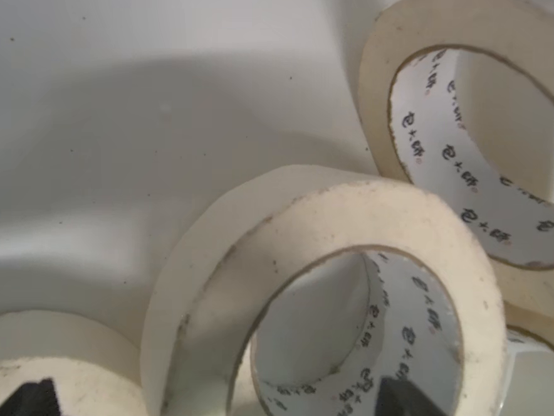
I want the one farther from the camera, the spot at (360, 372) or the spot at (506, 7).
spot at (360, 372)
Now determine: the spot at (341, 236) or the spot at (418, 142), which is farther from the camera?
spot at (418, 142)
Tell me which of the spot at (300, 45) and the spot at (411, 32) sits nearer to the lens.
spot at (411, 32)
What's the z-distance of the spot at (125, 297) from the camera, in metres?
0.168
